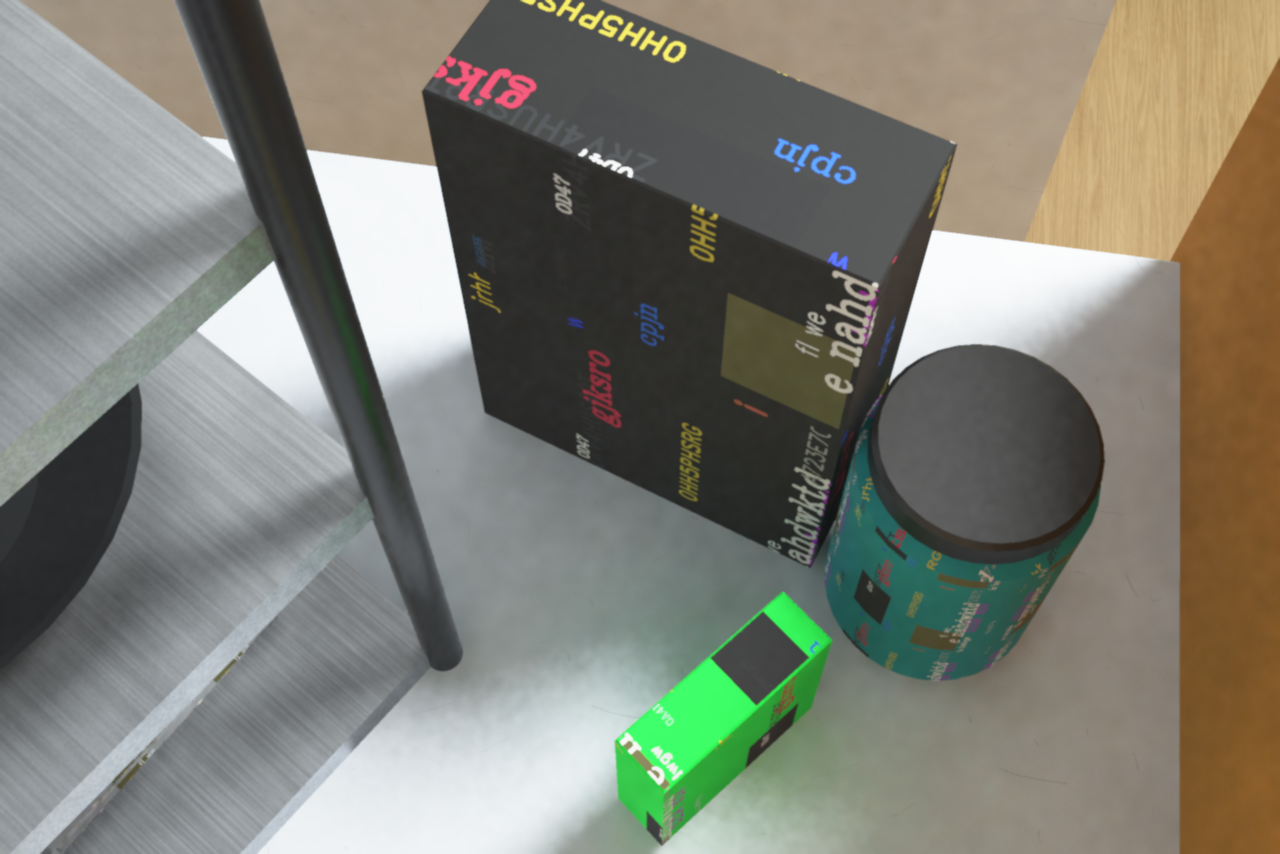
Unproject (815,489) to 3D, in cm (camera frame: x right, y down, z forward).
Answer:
(6.5, 2.3, 57.7)

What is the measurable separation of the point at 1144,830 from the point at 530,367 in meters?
0.292

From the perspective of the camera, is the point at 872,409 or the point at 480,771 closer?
the point at 872,409

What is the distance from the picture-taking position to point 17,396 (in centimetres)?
32.8

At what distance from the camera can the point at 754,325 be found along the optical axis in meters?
0.501

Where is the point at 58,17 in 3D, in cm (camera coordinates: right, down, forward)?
(-46.3, -32.6, 124.8)

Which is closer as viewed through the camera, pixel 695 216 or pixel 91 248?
pixel 91 248

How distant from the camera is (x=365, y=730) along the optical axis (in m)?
0.603

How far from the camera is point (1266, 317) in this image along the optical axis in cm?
57.2

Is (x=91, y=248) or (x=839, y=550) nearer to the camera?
(x=91, y=248)

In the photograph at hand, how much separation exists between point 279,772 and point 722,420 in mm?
212

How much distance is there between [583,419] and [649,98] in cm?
17.8

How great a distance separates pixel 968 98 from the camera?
45.76 inches

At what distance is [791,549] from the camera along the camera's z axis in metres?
0.632

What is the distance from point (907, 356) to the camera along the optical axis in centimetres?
68.5

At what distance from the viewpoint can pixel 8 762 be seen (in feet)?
1.446

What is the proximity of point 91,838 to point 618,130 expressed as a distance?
12.84 inches
